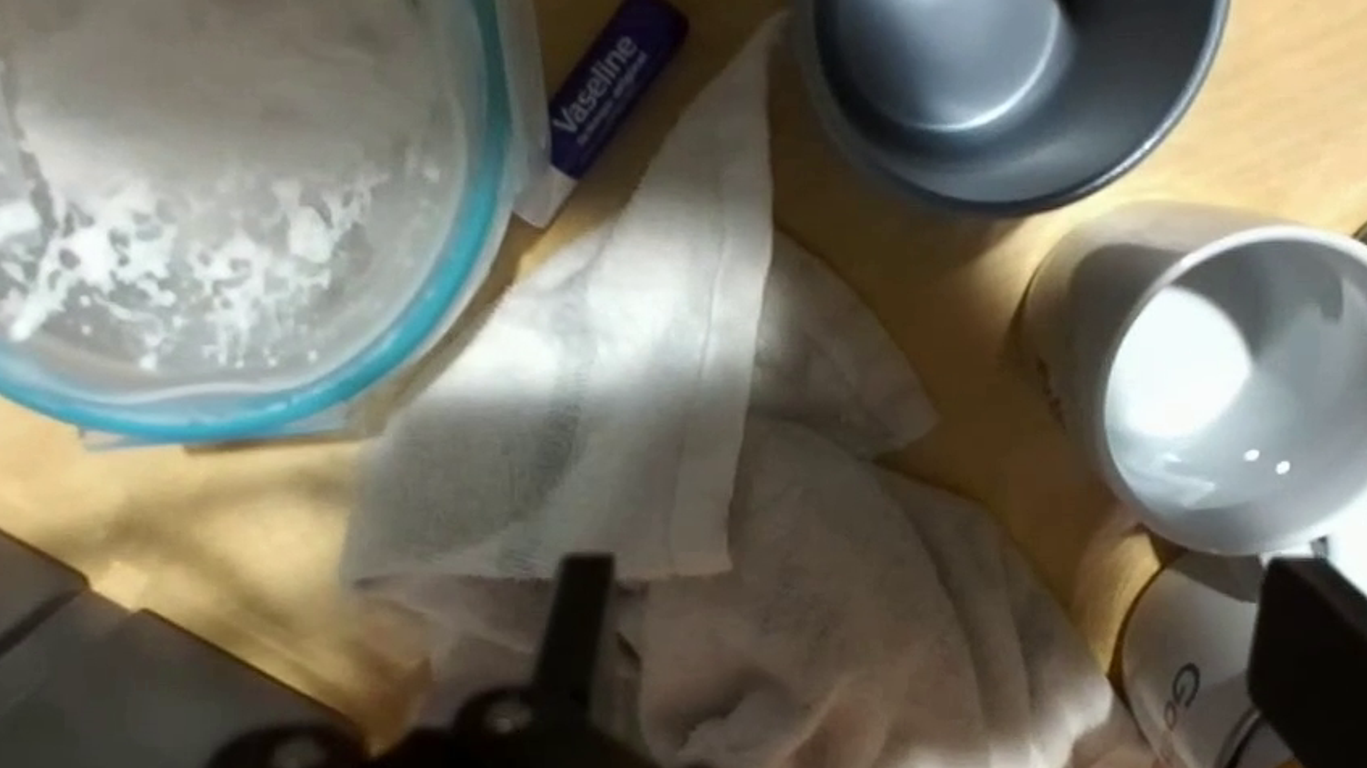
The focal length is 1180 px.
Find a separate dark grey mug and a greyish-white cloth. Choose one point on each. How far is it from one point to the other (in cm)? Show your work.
Separate dark grey mug: at (1012, 7), depth ≈ 31.6 cm
Greyish-white cloth: at (668, 407), depth ≈ 31.3 cm
Offset in the image plane ≈ 14.1 cm
Depth offset = 31.6 − 31.3 = 0.3 cm
Straight-line distance = √(offset in the image plane² + depth offset²) = √(14.1² + 0.3²) = 14.1 cm
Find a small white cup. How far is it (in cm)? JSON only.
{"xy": [1227, 334], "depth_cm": 34.1}
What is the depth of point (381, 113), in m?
0.27
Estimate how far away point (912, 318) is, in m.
0.35
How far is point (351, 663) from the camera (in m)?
0.39
